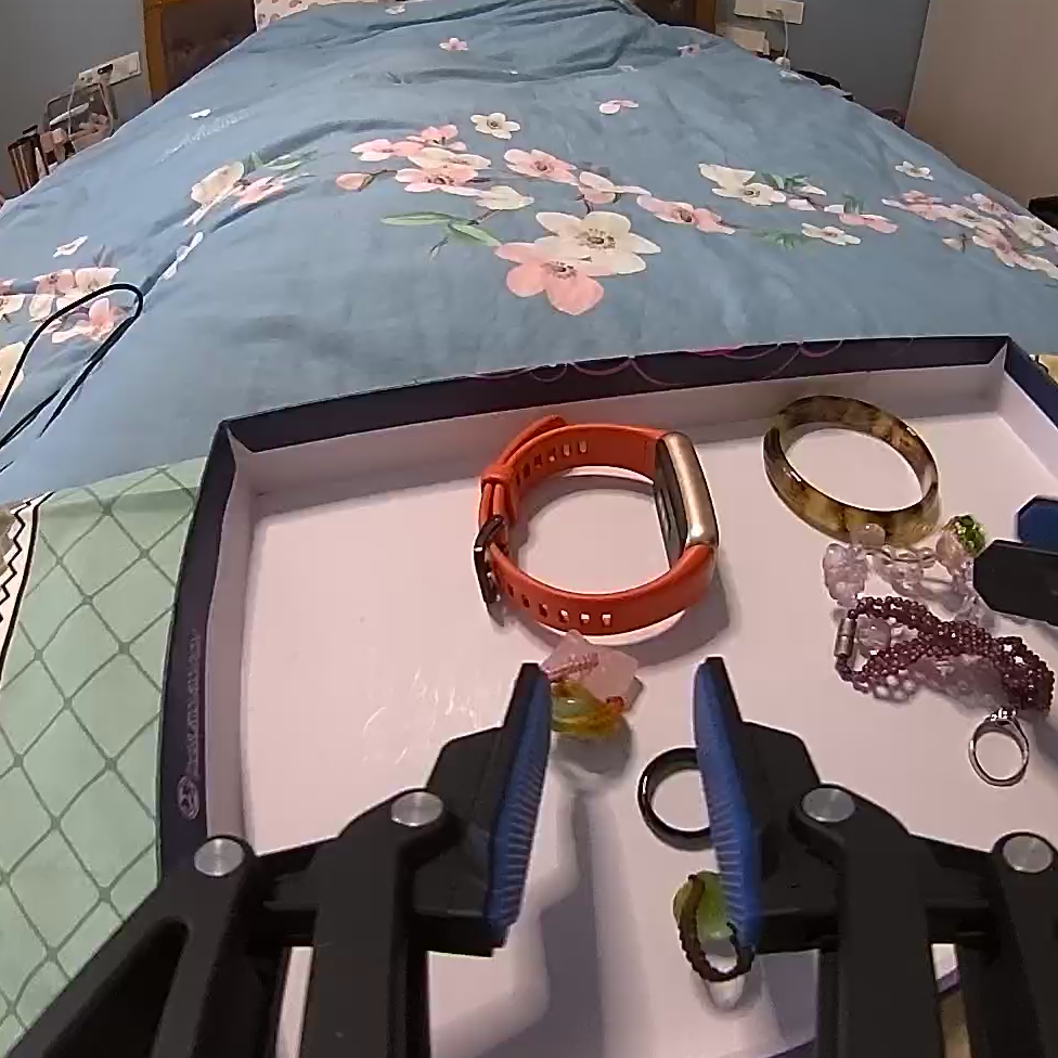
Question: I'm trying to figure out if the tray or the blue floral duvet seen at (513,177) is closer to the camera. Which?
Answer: The tray

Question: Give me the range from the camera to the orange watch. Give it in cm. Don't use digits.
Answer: Twenty centimetres

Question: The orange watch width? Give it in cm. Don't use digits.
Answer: Six centimetres

